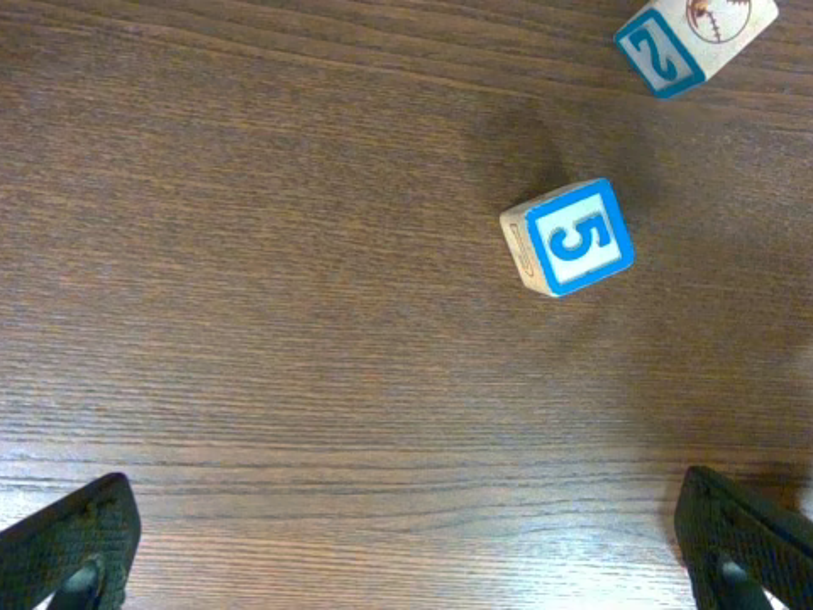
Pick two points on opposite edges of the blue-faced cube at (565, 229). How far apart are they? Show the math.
Real span ≈ 3.2 cm
Endpoints: (550, 192), (587, 285)
Span in the image = √((587 - 550)² + (285 - 192)²) = 100 px
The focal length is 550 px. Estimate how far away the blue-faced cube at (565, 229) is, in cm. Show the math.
Distance = focal length × real span / span in the image = 550 × 3.2 / 100 = 17.6 cm
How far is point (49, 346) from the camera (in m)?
0.195
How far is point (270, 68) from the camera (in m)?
0.189
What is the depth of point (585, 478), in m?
0.221
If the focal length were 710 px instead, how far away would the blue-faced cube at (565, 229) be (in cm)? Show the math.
Distance = focal length × real span / span in the image = 710 × 3.2 / 100 = 22.7 cm
